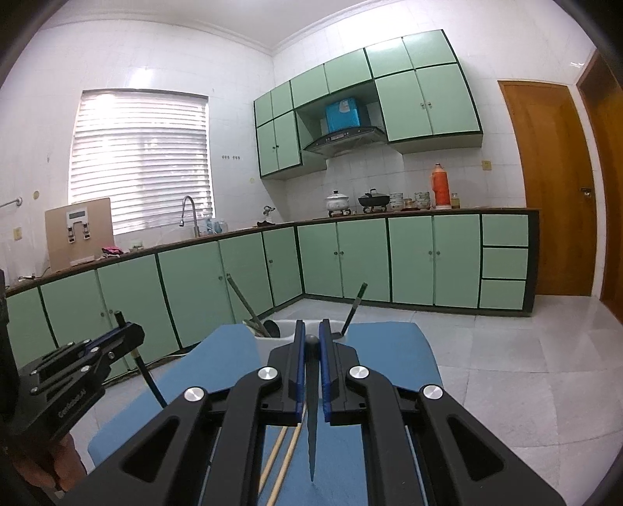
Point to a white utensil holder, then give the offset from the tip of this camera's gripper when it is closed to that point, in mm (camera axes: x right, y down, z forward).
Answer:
[284,325], offset (-49, 71, 287)

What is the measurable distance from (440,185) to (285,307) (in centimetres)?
174.7

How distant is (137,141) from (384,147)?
7.771 feet

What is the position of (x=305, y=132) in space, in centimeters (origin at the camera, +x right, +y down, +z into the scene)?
(-6.3, -142.3, 229.6)

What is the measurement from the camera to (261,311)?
6.622ft

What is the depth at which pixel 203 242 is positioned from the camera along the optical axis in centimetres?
157.5

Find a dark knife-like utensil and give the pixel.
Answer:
(312, 436)

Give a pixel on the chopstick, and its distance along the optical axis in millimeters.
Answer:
(150, 382), 154 millimeters

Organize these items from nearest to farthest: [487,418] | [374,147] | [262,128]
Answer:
[487,418] → [374,147] → [262,128]

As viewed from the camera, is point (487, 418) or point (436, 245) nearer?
point (487, 418)

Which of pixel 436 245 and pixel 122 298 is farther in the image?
pixel 436 245

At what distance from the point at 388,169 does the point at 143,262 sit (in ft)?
7.395

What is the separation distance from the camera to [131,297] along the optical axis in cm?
117.7

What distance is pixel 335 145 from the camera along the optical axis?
2125 millimetres

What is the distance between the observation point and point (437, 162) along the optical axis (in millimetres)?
1858

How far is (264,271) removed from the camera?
2.053 metres

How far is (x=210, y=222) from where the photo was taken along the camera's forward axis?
85.19 inches

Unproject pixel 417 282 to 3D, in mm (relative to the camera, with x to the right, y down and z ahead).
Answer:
(823, 132, 1728)

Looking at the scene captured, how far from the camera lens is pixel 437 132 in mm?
1421

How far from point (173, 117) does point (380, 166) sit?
7.084 ft
